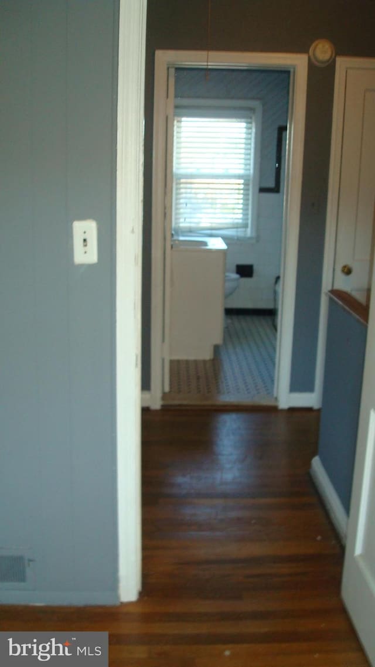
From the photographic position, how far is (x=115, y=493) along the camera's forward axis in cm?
208

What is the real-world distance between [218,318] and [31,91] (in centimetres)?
308

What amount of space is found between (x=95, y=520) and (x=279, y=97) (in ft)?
16.0

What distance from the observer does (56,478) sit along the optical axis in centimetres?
205

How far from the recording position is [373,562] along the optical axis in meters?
1.94

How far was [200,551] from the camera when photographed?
2482 mm

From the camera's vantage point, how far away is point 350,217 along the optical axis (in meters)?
3.73

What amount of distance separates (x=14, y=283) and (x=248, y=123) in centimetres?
457

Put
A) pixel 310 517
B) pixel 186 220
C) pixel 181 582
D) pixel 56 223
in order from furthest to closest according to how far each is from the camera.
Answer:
1. pixel 186 220
2. pixel 310 517
3. pixel 181 582
4. pixel 56 223

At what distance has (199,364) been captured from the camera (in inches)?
186

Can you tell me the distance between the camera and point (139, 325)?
199 centimetres

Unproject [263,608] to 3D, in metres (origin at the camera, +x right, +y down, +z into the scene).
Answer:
(0.26, 0.93, 2.18)

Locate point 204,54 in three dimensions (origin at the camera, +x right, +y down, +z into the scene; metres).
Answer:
(0.09, -1.52, 3.48)

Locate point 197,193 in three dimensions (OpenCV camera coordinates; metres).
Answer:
(0.09, -1.34, 6.10)

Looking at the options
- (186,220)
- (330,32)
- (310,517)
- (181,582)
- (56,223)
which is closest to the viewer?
(56,223)

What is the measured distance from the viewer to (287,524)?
106 inches

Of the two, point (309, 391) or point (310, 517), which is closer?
point (310, 517)

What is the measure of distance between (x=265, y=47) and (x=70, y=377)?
7.90 feet

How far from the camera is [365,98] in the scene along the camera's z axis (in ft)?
11.7

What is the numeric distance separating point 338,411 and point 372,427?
0.75m

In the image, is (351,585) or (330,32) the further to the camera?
(330,32)

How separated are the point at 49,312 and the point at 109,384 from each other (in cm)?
29

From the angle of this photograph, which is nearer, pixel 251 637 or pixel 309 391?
pixel 251 637
